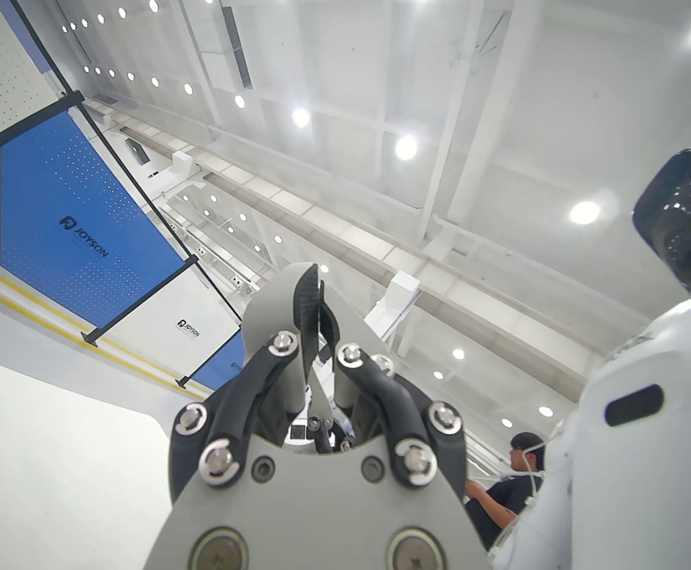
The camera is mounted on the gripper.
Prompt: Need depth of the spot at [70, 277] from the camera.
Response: Around 1.67 m

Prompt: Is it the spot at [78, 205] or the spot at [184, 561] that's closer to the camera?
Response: The spot at [184, 561]

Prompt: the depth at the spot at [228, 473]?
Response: Around 0.06 m

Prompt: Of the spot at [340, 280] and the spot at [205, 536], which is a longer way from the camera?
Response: The spot at [340, 280]

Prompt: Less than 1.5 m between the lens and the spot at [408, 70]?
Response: No

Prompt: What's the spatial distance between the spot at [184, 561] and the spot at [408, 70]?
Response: Around 4.15 m

